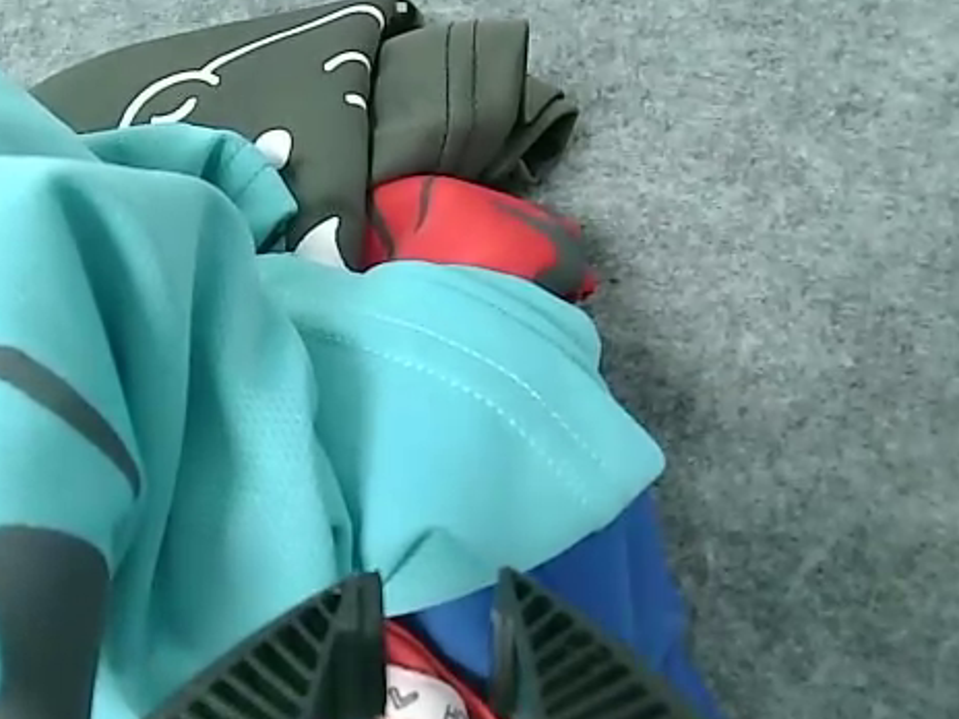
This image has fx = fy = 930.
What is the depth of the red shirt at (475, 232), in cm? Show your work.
Actual size ≈ 4.7 cm
Endpoints: (377, 216), (583, 250)
Size in the image = √((583 − 377)² + (250 − 216)²) = 209 px
Distance from the camera = focal length × actual size ÷ size in the image = 930 × 4.7 ÷ 209 = 20.9 cm
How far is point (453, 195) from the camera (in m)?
0.207
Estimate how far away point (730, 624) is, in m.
0.222
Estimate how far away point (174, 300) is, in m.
0.133
